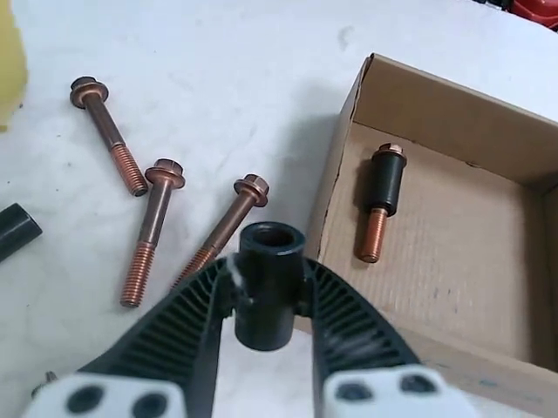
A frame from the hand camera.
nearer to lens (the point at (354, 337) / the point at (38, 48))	the point at (354, 337)
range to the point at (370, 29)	337 mm
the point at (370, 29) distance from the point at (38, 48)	252 mm
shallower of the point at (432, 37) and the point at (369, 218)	the point at (369, 218)
